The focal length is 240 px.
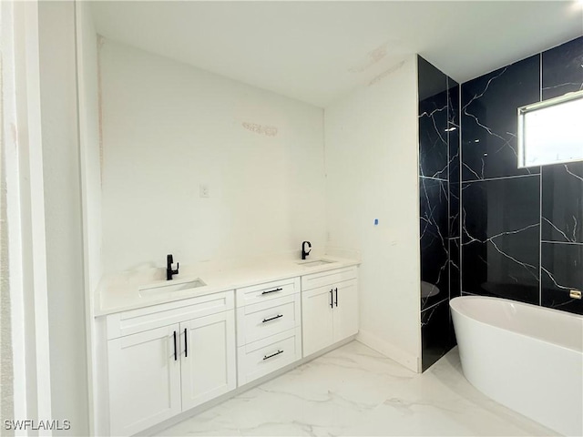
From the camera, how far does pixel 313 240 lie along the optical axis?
9.50ft

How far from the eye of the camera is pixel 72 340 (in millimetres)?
1107

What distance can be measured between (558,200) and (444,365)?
5.42ft

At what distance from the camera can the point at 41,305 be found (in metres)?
0.39

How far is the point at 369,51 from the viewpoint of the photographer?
1.93 m

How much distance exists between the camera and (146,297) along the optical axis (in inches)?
58.6

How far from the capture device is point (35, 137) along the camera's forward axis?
40 centimetres

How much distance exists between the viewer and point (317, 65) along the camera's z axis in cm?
210

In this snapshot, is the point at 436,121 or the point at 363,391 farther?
the point at 436,121

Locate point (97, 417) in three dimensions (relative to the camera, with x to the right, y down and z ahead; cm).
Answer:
(-102, 104, 125)

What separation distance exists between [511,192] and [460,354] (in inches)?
58.9

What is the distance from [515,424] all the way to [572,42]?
2759 millimetres

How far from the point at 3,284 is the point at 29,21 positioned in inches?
16.8

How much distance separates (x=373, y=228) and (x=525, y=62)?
1904mm

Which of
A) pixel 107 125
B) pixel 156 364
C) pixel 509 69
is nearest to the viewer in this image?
pixel 156 364

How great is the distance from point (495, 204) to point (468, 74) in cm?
127

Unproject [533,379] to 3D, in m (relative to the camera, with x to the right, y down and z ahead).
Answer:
(1.52, 1.01, 1.51)

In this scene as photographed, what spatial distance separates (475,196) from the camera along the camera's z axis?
2395mm

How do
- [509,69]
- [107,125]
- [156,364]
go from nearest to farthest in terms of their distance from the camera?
[156,364] < [107,125] < [509,69]

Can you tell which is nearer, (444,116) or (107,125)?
(107,125)

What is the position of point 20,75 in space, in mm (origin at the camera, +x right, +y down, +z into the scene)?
(-404, -214, 358)

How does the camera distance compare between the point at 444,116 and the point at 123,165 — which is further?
the point at 444,116

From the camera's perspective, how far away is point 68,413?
111 centimetres
